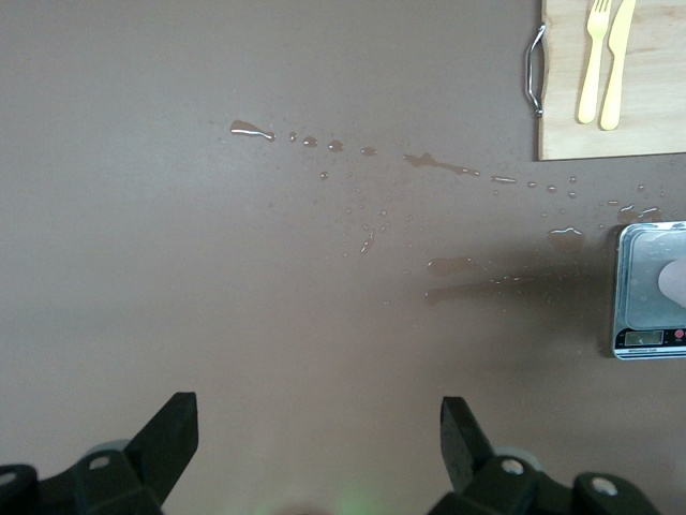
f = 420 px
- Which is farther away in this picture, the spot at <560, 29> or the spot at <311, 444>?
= spot at <311, 444>
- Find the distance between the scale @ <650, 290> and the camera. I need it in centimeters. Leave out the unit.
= 57.5
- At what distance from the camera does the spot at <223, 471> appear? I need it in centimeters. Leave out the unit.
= 68.9
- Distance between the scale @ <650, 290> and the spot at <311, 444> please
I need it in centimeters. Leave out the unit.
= 55.5
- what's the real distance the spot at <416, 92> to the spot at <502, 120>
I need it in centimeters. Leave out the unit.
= 12.5
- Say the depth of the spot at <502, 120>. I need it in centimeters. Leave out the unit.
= 57.3
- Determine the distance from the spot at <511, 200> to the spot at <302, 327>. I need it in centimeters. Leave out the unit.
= 36.1
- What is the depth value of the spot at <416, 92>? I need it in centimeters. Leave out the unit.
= 56.9
